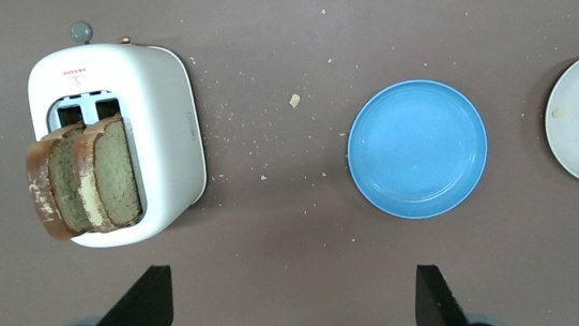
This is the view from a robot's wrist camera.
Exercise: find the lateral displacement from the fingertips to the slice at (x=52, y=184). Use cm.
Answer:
left by 23.6
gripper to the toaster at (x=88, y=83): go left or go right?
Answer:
left
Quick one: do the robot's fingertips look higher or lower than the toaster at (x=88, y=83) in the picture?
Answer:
lower
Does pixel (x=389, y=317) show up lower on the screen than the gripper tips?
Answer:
yes
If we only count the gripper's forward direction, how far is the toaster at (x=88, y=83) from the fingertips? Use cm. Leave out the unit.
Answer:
27.6
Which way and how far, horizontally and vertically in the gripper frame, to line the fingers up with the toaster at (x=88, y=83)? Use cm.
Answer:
left by 23.5 / up by 7.4
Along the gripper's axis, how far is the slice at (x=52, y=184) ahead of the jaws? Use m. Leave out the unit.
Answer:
0.211
